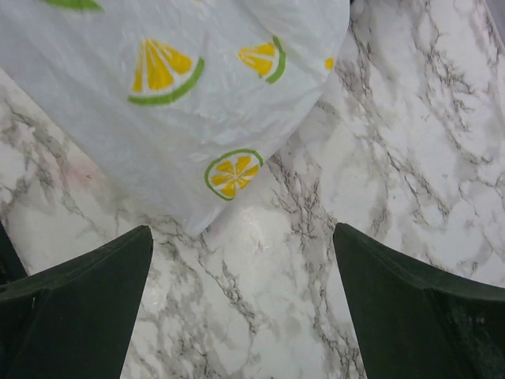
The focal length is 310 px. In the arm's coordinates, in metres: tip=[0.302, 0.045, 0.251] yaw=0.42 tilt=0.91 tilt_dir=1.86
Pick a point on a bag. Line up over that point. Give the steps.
Bag: at (158, 118)
Going straight down, the gripper lands at: (220, 214)
Offset right in the picture ≈ -0.054 m
Offset up in the picture ≈ 0.081 m
Picture right, in the arm's axes = (cos(yaw), sin(yaw)) = (cos(0.42), sin(0.42)) = (0.913, 0.408)
Picture up, in the arm's axes = (-sin(yaw), cos(yaw)) = (-0.408, 0.913)
Move = offset right × picture right + offset up × picture up = -0.054 × (0.913, 0.408) + 0.081 × (-0.408, 0.913) = (-0.082, 0.052) m
Target = tip + move = (0.302, 0.045) + (-0.082, 0.052) = (0.220, 0.097) m
Length of the move = √((-0.082)² + 0.052²) = 0.097 m
Lined up already (within 0.02 m)? 0.097 ≥ 0.02, so no
